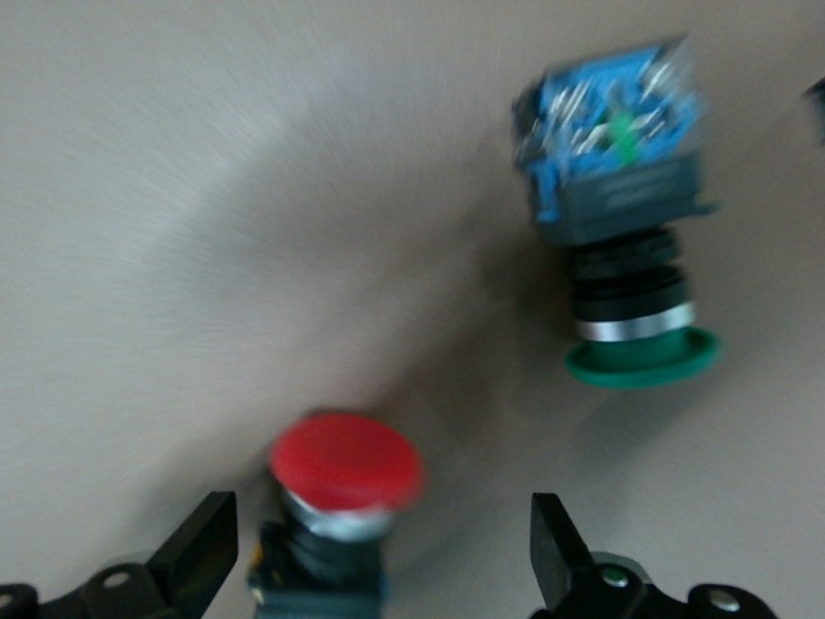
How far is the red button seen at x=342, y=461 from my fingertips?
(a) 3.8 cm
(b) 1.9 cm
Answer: a
